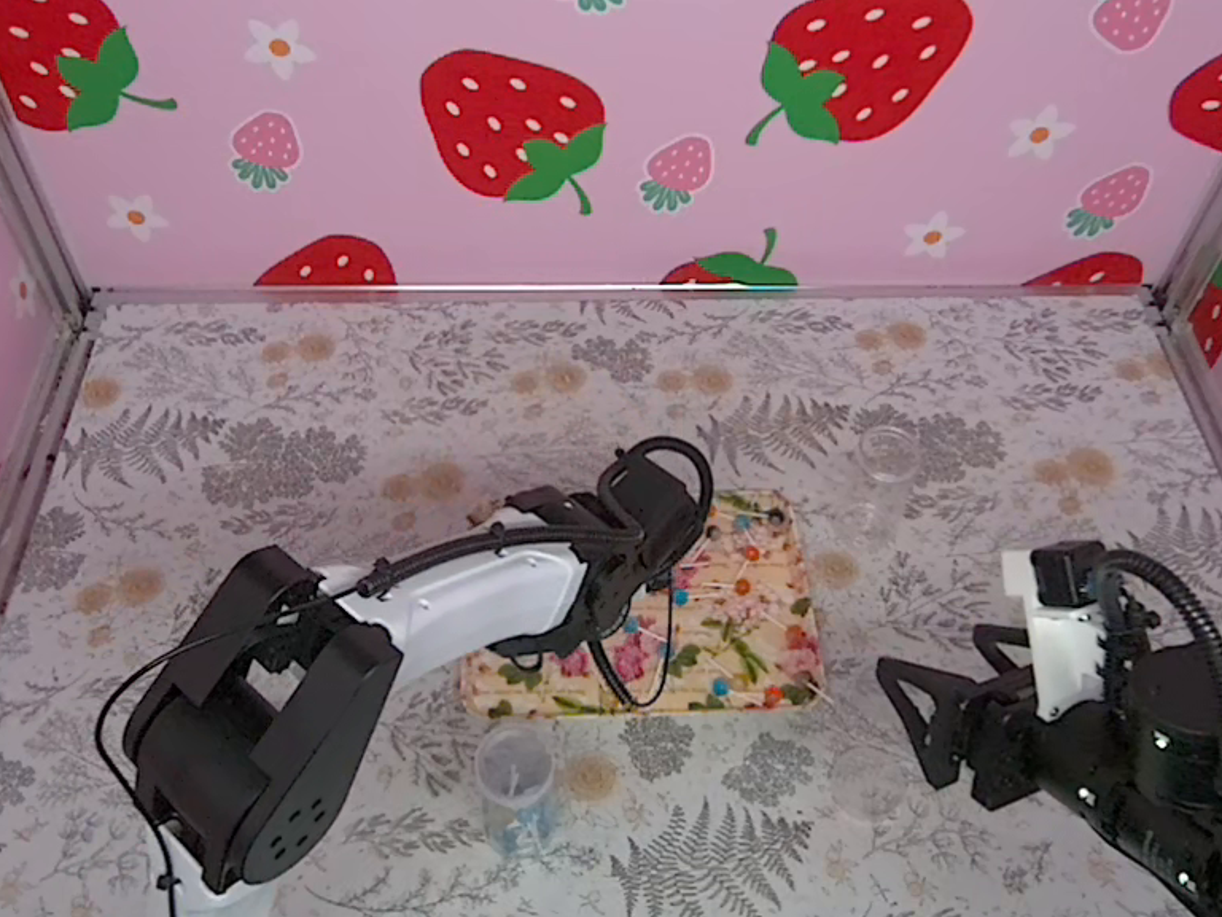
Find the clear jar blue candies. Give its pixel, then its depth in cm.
(521, 799), 79.1 cm
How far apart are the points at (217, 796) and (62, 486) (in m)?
0.663
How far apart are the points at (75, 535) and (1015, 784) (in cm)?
81.2
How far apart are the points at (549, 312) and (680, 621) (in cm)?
38.6
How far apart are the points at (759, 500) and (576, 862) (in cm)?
36.7
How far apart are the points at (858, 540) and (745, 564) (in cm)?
11.3
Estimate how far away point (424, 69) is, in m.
1.077
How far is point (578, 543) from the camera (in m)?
0.691
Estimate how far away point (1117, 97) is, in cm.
109.7
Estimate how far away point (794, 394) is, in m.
1.159
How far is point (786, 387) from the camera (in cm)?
116.7
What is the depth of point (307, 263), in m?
1.258
